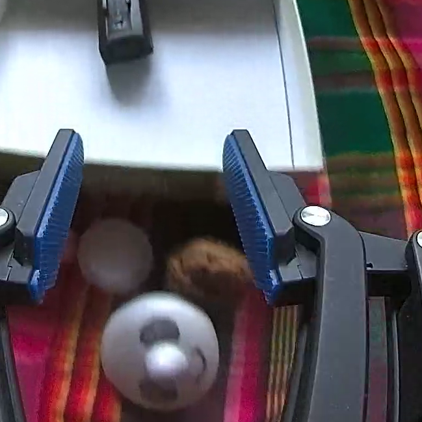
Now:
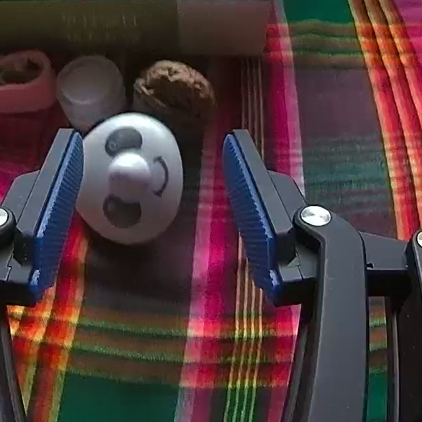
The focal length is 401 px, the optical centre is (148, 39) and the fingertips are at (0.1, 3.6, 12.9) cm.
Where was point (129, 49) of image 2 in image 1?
[154, 198]
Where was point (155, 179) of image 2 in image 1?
[193, 369]
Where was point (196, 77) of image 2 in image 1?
[236, 261]
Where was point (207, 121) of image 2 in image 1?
[242, 295]
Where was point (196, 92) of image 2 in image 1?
[236, 278]
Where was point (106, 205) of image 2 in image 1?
[141, 385]
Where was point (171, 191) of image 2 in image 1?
[209, 378]
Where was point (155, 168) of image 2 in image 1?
[194, 360]
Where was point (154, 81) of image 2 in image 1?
[192, 269]
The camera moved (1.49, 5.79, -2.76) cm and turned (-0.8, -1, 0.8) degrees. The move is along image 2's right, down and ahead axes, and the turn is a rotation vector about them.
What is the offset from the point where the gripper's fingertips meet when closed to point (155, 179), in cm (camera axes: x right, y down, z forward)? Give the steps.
Same point in image 1: (193, 369)
Lens distortion: too large to triangulate
Estimated depth: about 12.0 cm
Right of the camera: about 0.2 cm
Down from the camera: about 4.4 cm
From the fingertips = (right, down, depth) - fingertips = (0.2, 4.4, 12.0) - (0.1, 3.6, 12.9) = (0.1, 0.8, -0.9) cm
Between the fingers? yes
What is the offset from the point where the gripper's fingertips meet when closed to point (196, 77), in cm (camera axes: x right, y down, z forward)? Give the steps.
Same point in image 1: (236, 261)
Lens distortion: too large to triangulate
Estimated depth: about 14.2 cm
Right of the camera = (x - centre x) * depth / focal length = (196 - 148) * 14.2 / 401 = 1.7 cm
Down from the camera = (y - centre y) * depth / focal length = (77 - 39) * 14.2 / 401 = 1.3 cm
From the fingertips = (right, down, depth) - fingertips = (1.7, 1.3, 14.2) - (0.1, 3.6, 12.9) = (1.6, -2.3, 1.3) cm
Between the fingers? no
